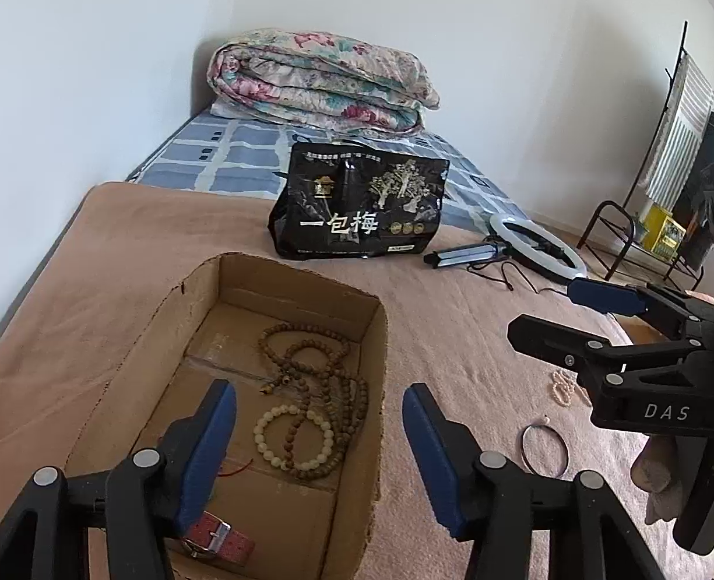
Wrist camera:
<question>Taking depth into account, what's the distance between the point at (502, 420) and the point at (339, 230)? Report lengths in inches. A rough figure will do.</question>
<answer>Somewhere around 12in.</answer>
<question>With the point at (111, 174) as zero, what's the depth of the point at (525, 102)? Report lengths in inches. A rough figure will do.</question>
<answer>It's 42in deeper.</answer>
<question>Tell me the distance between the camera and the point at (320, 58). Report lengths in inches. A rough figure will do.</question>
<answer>I'd estimate 36in.</answer>
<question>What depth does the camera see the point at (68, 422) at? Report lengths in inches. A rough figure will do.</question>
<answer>8in, roughly.</answer>
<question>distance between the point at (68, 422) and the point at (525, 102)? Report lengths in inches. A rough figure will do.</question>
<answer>Around 81in.</answer>
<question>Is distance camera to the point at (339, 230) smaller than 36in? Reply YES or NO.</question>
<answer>YES</answer>
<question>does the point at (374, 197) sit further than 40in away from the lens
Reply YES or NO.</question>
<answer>NO</answer>
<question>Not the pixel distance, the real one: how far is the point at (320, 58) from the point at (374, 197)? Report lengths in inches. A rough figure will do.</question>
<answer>About 29in.</answer>
